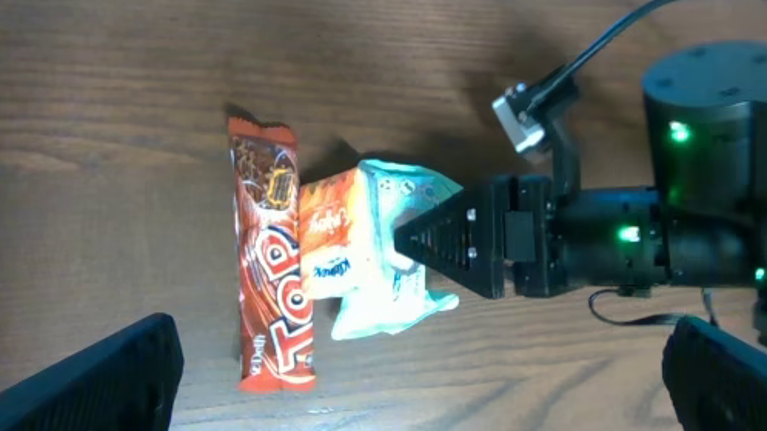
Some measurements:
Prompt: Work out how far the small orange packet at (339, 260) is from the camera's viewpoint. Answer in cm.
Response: 30.4 cm.

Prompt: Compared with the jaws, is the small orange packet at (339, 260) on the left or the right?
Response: Left.

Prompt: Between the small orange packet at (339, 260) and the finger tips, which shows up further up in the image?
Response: The small orange packet at (339, 260).

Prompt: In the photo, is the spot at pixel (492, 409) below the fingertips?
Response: Yes.

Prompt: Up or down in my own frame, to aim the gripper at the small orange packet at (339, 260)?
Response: Down.

